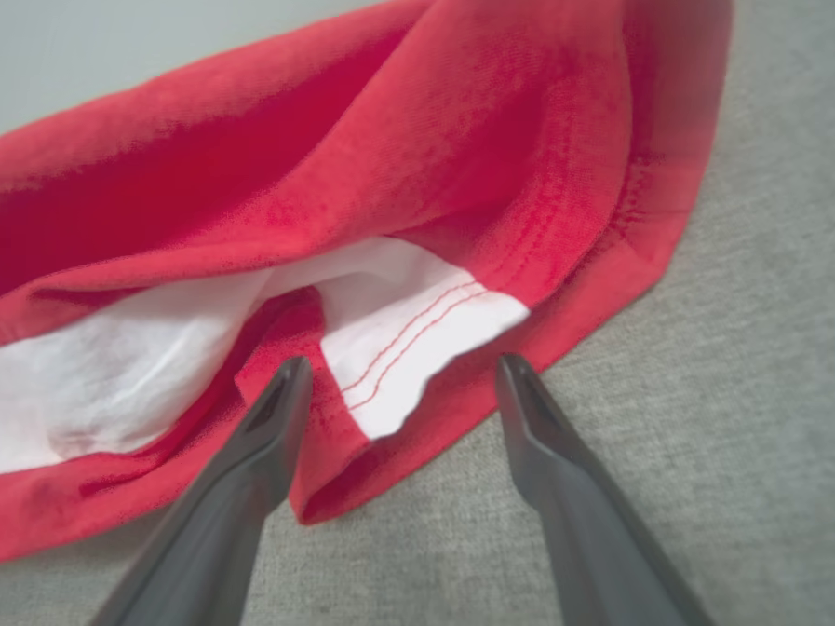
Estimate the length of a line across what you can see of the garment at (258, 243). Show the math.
Real size ≈ 10.6 cm
Endpoints: (193, 64), (355, 506)
Apparent size = sqrt((355 - 193)^2 + (506 - 64)^2) = 471 px
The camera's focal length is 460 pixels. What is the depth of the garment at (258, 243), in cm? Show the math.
Depth = focal length * real size / apparent size = 460 * 10.6 / 471 = 10.4 cm
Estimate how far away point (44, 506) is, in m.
0.124
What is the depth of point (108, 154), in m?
0.106
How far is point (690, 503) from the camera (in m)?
0.075
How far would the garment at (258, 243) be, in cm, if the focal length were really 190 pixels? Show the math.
Depth = focal length * real size / apparent size = 190 * 10.6 / 471 = 4.3 cm
